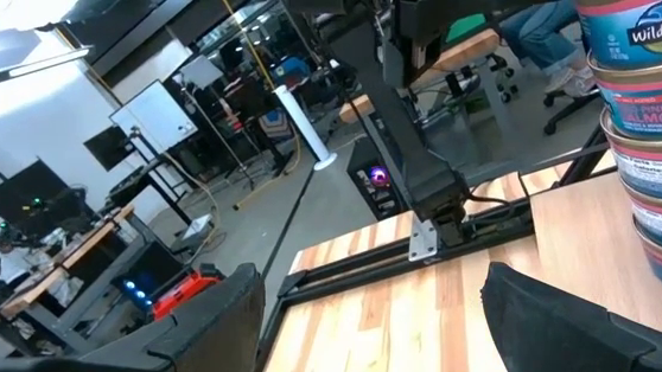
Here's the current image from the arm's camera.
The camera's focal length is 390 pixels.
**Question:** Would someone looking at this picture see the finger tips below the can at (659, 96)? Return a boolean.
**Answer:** True

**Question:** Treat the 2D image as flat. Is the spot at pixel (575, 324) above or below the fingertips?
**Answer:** Below

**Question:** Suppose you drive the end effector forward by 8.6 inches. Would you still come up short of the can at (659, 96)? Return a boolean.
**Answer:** False

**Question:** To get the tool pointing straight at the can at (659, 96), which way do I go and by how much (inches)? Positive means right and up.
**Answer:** [+5.6, +1.9]

